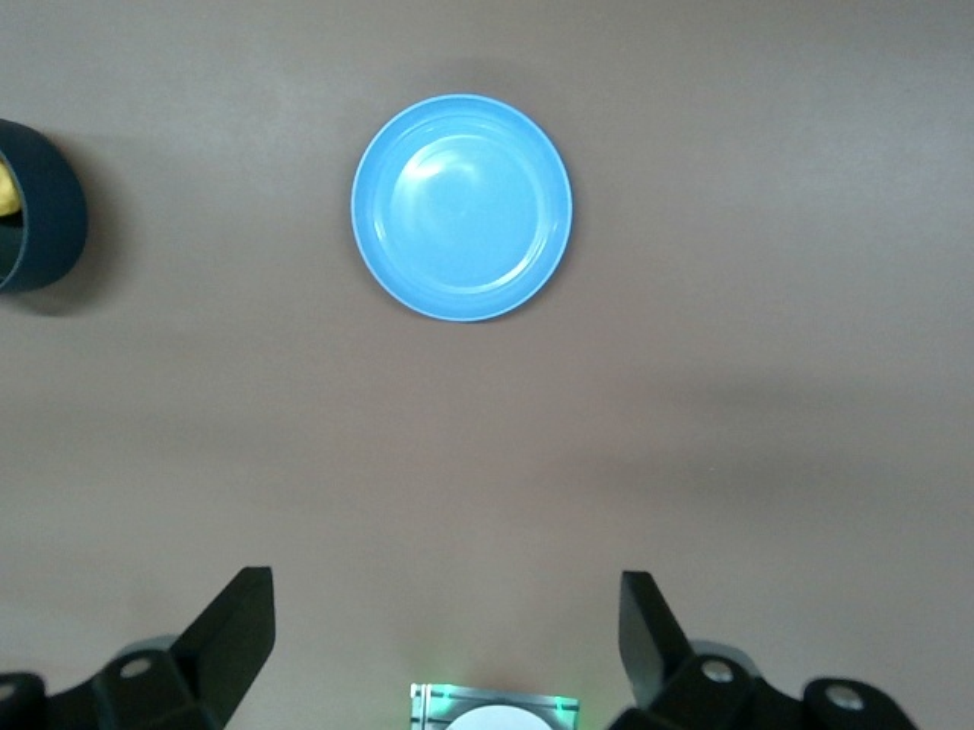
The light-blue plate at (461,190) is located 0.44 metres from the end effector's fingertips.
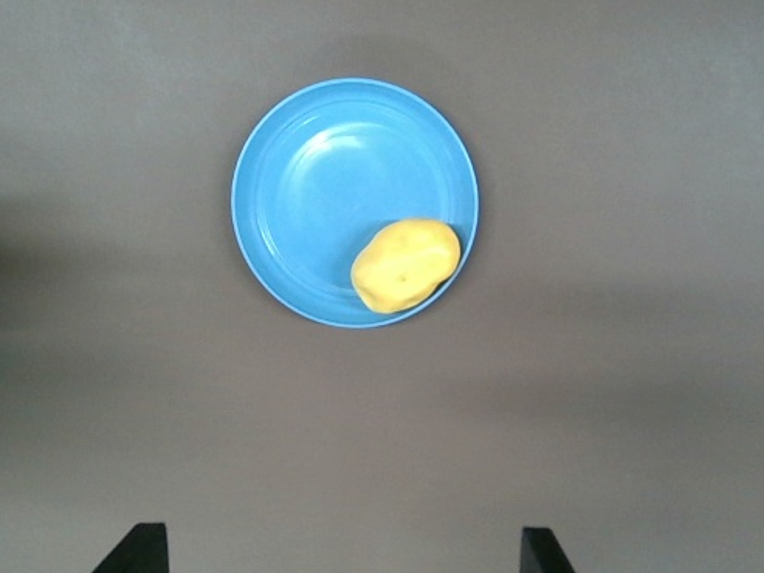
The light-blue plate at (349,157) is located 0.38 metres from the end effector's fingertips.
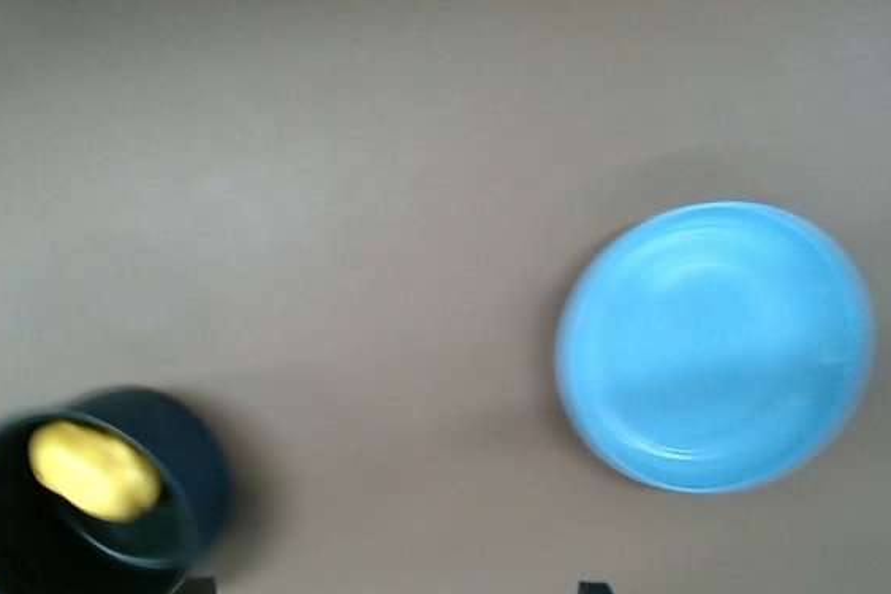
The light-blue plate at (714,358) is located 0.34 metres from the end effector's fingertips.
